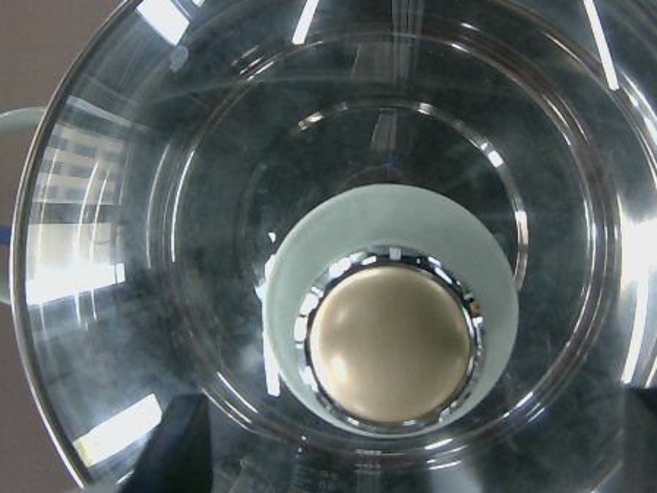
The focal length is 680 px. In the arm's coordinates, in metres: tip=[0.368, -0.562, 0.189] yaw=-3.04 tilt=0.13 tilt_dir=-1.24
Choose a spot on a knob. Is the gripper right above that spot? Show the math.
Knob: pixel (394, 348)
Going straight down, the gripper lands at: (411, 406)
Gap right in the image ≈ -0.004 m
Gap up in the image ≈ 0.017 m
Image right, in the arm's axes = (cos(yaw), sin(yaw)) = (cos(-3.04), sin(-3.04)) = (-0.995, -0.101)
Image up, in the arm's axes = (-sin(yaw), cos(yaw)) = (0.101, -0.995)
Move = gap right × image right + gap up × image up = -0.004 × (-0.995, -0.101) + 0.017 × (0.101, -0.995) = (0.006, -0.017) m
New position = tip + move = (0.368, -0.562) + (0.006, -0.017) = (0.374, -0.579) m
Length of the move = √(0.006² + (-0.017)²) = 0.018 m
Lined up (within 0.02 m)? 0.018 < 0.02, so yes
